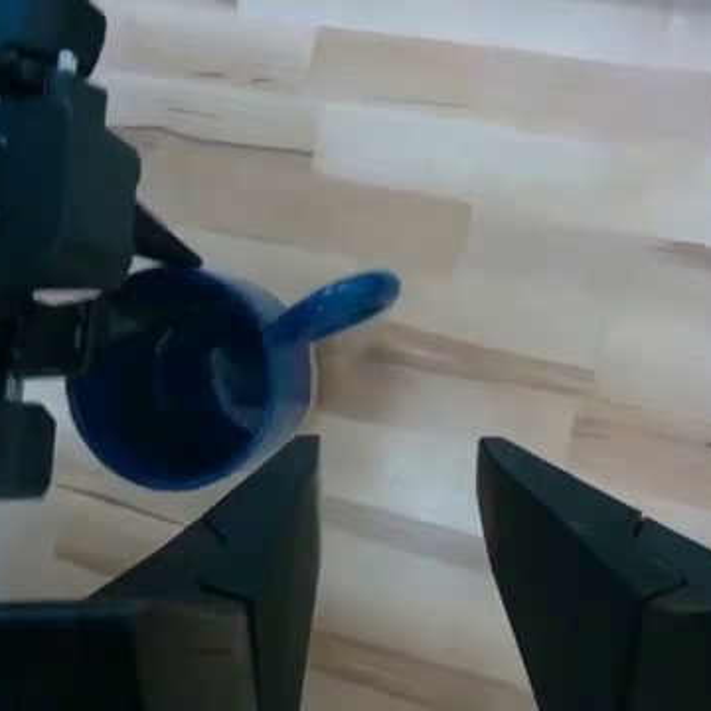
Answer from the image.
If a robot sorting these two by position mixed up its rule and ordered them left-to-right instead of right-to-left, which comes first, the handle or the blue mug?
the blue mug
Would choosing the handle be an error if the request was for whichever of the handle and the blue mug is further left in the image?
yes
